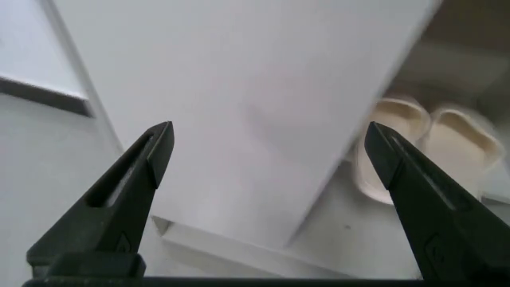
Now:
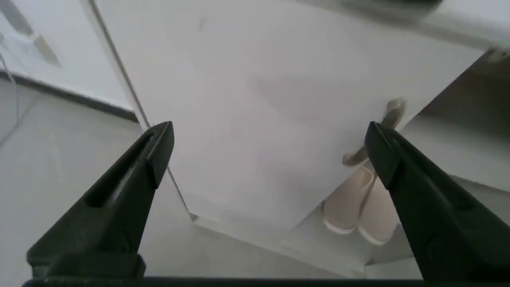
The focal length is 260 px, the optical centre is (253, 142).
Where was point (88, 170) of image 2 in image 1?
[18, 174]
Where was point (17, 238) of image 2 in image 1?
out of view
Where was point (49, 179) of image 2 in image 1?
out of view
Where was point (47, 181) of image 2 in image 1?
out of view
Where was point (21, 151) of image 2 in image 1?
out of view
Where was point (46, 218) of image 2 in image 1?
out of view
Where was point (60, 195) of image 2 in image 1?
out of view
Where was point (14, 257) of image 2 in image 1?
out of view
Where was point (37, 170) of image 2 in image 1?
out of view
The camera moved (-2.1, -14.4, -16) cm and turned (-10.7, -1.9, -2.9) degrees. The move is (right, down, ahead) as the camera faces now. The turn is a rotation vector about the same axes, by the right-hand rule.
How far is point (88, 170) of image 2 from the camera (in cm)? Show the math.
Same point in image 1: (18, 174)
Lens distortion: small
Corrected for the turn = (18, 174) rotated by (10.7, 1.9, 2.9) degrees = (33, 114)
Parallax in y = 114 - 170 = -56 px
Pixels from centre = 114 - 142 = -28 px
Depth = (focal length * move down - pixels from centre * move ahead) / parallax = (260 * (-14.4) - (-28) * (-16)) / (-56) = (-3744 - 448) / (-56) = -4192 / (-56) = 74.9 cm
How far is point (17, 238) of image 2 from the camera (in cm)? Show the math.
Same point in image 1: out of view, so can't triangulate
Estimated depth ≈ 65.5 cm
